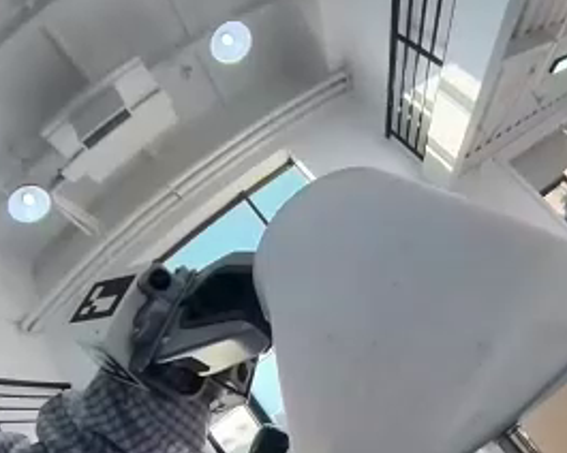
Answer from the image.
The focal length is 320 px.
Input: Depth estimate for the spot at (405, 60), please.
(a) 336 centimeters
(b) 96 centimeters
(c) 630 centimeters
(d) 179 centimeters
Output: (a)
Input: please estimate depth for the spot at (548, 133)
(a) 175 centimeters
(b) 371 centimeters
(c) 39 centimeters
(d) 83 centimeters
Output: (b)
Input: If you measured from the camera, would the spot at (185, 73) or the spot at (501, 133) be closer?
(a) the spot at (501, 133)
(b) the spot at (185, 73)
Output: (a)
Input: Which of the spot at (157, 118) and the spot at (240, 439) is at the greater distance from the camera?
(a) the spot at (157, 118)
(b) the spot at (240, 439)
Output: (a)
